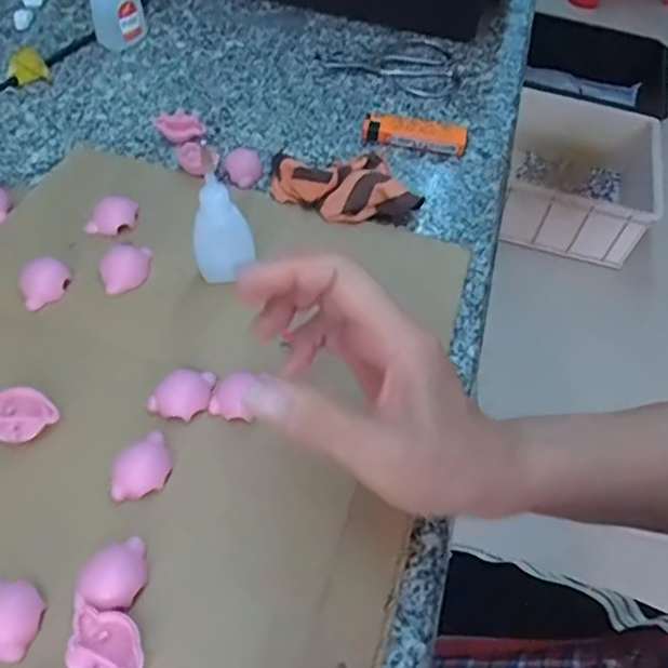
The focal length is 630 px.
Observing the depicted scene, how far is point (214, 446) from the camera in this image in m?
0.33

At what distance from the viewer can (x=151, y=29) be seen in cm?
54.3

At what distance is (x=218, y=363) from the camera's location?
358 mm

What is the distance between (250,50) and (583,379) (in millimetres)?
1339

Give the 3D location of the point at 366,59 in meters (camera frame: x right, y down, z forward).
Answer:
(0.028, -0.233, 0.535)

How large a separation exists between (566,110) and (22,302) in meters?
1.36

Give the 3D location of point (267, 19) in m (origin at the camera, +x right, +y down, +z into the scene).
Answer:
(-0.060, -0.282, 0.565)

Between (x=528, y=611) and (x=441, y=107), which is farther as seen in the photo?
(x=441, y=107)

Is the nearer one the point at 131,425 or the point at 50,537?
the point at 50,537

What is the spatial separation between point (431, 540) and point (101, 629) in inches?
6.18

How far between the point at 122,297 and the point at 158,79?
0.23 m

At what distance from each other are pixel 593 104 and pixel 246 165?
3.997 feet

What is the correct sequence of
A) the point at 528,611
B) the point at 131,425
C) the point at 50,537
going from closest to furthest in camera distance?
the point at 50,537
the point at 131,425
the point at 528,611

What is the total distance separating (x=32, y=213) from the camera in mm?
408

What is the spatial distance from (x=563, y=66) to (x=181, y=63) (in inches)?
55.78

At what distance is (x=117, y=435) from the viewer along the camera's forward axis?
13.02 inches

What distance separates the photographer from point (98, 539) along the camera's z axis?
0.966 ft

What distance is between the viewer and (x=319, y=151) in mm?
475

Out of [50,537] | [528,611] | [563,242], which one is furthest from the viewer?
[563,242]

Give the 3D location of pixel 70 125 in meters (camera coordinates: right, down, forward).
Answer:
(-0.197, -0.155, 0.471)

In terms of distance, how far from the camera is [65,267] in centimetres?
37.8

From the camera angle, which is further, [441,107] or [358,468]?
[441,107]

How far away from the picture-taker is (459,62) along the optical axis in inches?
21.39
